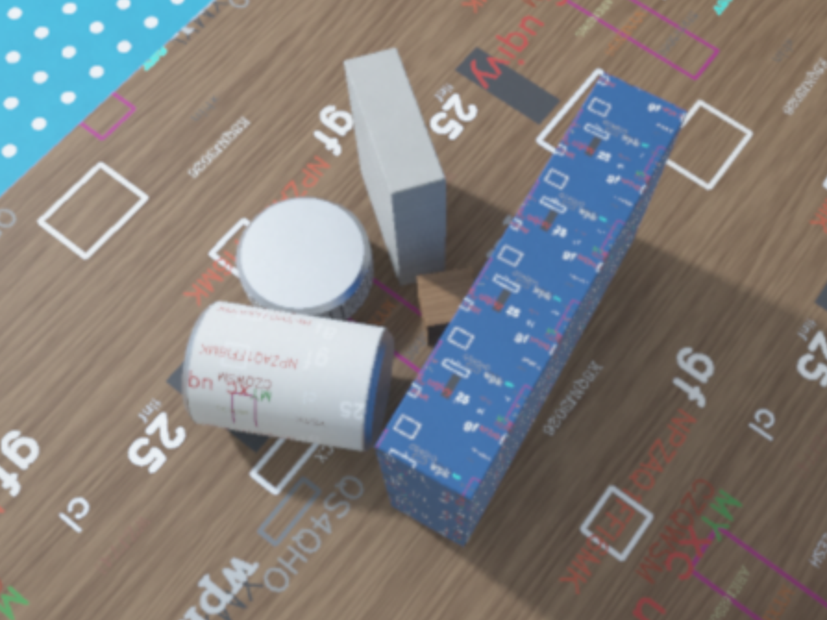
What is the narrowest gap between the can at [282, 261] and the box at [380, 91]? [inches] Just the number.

0.5

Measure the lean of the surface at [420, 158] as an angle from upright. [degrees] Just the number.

90

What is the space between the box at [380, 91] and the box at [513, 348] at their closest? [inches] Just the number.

1.9

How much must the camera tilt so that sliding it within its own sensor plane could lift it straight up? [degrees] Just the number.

67

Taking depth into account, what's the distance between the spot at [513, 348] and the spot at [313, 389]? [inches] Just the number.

5.2

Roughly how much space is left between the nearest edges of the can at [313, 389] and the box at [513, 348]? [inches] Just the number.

0.9

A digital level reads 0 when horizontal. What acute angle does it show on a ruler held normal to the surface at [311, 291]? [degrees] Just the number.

90

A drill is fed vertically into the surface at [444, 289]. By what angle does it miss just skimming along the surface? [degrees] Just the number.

90

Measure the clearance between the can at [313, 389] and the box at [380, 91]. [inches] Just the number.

1.9

